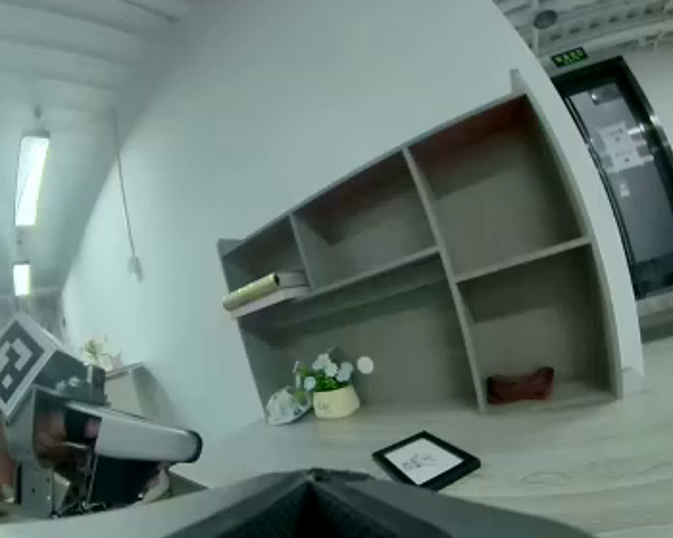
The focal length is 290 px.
[request] Which object lies further away from the lens, the spot at pixel (241, 248) or the spot at pixel (49, 296)?
[reply] It's the spot at pixel (49, 296).
[request] Find which of the spot at pixel (299, 452) and the spot at pixel (356, 125) lies farther from the camera.
[reply] My answer is the spot at pixel (356, 125).
[request] nearer the camera? the spot at pixel (158, 173) or the spot at pixel (427, 421)
[reply] Going with the spot at pixel (427, 421).
